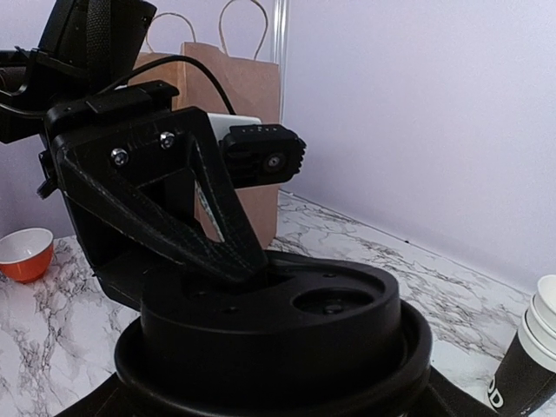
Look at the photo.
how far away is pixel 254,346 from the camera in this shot 2.1 in
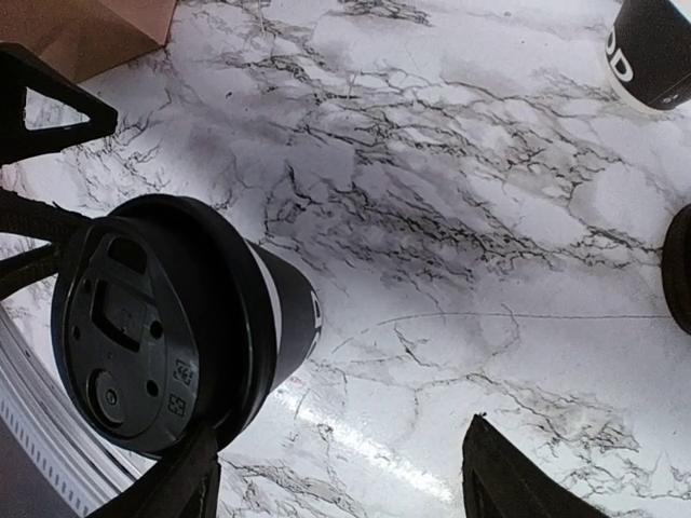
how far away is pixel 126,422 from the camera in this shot 3.5 in
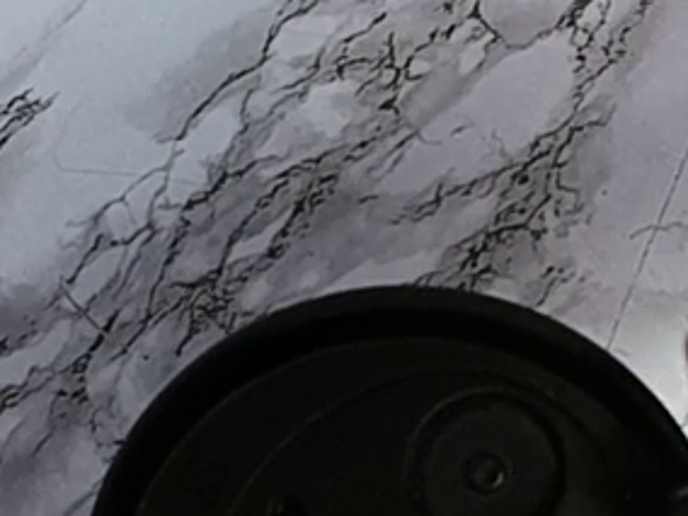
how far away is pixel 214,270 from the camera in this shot 8.9 in
